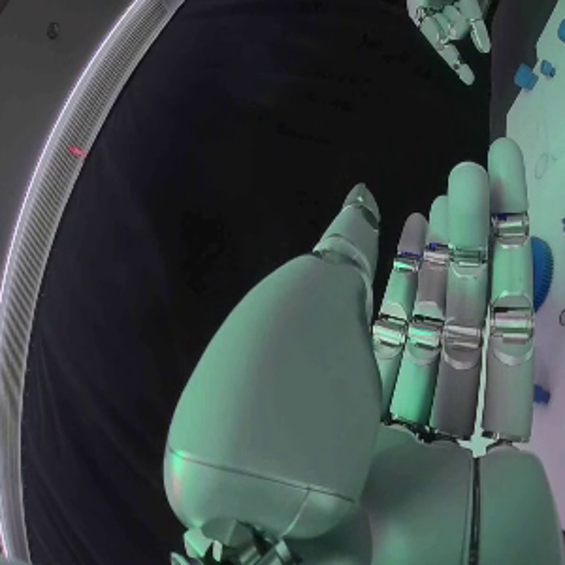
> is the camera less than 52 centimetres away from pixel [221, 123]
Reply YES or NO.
NO.
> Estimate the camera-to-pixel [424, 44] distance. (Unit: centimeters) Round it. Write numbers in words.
Sixty-six centimetres.
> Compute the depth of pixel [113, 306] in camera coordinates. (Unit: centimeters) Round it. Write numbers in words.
Eighty-one centimetres.
